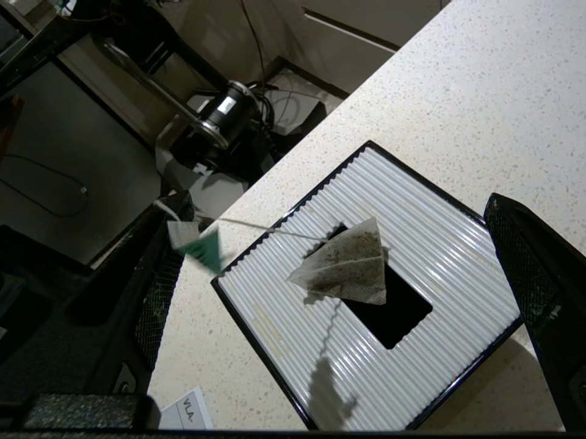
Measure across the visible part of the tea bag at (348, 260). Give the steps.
True span ≈ 4.4 cm
Edges: (303, 259), (386, 261)
Apparent span = √((386 - 303)² + (261 - 259)²) = 83 px
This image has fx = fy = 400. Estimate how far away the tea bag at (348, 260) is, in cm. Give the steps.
Distance from the camera = focal length × true span / apparent span = 400 × 4.4 / 83 = 21.2 cm
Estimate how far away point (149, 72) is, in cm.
111.8
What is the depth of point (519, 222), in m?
0.104
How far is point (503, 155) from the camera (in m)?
0.379
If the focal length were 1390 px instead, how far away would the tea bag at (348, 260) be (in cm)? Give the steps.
Distance from the camera = focal length × true span / apparent span = 1390 × 4.4 / 83 = 73.7 cm
